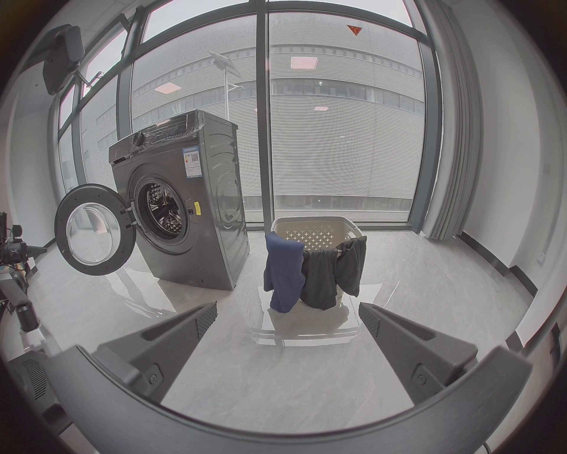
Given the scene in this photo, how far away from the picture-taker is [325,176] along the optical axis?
1.243 meters

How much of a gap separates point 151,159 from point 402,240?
178.6 cm

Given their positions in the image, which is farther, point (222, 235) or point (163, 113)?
point (163, 113)

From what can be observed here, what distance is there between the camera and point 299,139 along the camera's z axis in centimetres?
111.1

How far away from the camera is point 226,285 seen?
74.4 cm

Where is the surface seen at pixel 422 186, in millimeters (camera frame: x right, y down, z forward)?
(1335, -380, 1139)

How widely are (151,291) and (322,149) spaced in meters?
1.577

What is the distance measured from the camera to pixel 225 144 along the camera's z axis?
0.632m

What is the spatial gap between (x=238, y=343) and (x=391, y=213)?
5.443ft

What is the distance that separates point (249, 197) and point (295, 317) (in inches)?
40.28

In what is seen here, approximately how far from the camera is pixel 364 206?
1.350 metres

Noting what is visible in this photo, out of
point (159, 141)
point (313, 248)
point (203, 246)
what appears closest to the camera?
point (159, 141)

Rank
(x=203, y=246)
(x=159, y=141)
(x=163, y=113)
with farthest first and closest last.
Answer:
(x=163, y=113)
(x=203, y=246)
(x=159, y=141)

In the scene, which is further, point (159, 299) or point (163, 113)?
point (163, 113)

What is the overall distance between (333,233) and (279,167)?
738 mm

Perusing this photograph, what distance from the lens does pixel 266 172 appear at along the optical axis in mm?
1093

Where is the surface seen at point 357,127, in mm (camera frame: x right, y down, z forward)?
(599, -797, 1035)

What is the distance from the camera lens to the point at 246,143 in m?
1.098

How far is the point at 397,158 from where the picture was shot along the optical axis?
1.118 m

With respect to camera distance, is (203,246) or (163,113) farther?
(163,113)

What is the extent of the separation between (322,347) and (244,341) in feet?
1.043

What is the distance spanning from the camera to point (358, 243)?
537 mm

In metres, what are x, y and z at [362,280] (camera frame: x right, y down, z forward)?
(0.464, 0.317, 0.819)
